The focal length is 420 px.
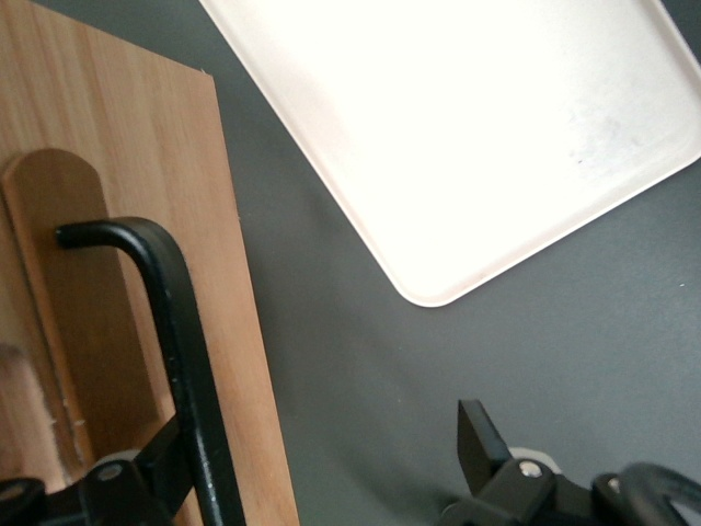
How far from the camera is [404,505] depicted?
1.437ft

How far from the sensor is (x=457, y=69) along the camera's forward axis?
12.95 inches

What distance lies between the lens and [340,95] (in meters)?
0.354

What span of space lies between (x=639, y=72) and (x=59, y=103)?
1.163ft

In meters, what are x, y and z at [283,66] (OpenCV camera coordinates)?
(-0.062, -0.169, 0.360)

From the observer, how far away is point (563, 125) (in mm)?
321

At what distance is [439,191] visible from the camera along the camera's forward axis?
35.3 centimetres

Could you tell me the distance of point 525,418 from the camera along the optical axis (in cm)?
38.5

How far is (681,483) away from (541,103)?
291 mm

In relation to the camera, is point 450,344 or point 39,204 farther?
point 450,344

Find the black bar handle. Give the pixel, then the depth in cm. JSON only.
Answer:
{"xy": [181, 352], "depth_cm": 11.5}

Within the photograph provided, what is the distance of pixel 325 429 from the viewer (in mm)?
439

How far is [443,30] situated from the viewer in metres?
0.325

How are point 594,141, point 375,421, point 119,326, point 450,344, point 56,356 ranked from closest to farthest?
1. point 56,356
2. point 119,326
3. point 594,141
4. point 450,344
5. point 375,421

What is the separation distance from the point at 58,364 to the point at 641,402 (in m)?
0.417

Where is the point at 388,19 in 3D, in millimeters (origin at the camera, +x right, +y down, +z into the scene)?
(26, -194, 332)

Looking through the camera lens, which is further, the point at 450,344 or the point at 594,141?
the point at 450,344

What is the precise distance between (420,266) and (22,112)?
29.6cm
